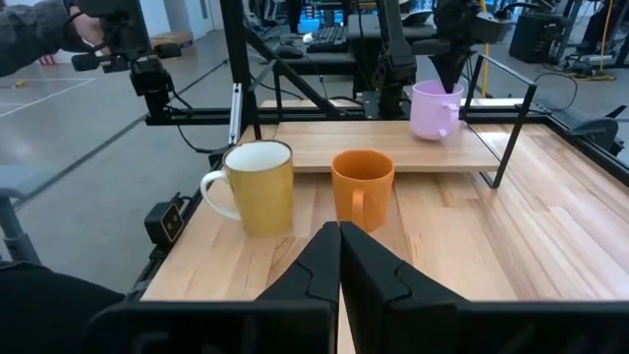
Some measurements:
<question>Which way is the mug at (257, 172), left or right of the gripper jaws?</question>
<answer>Left.</answer>
<question>How far is the white handle at (217, 175) in front of your fingers, counting only the gripper's forward direction?</question>
<answer>12.1 inches.</answer>
<question>Along the approach axis only, how far from the fingertips to the mug at (257, 172)?</question>
<answer>11.3 inches.</answer>
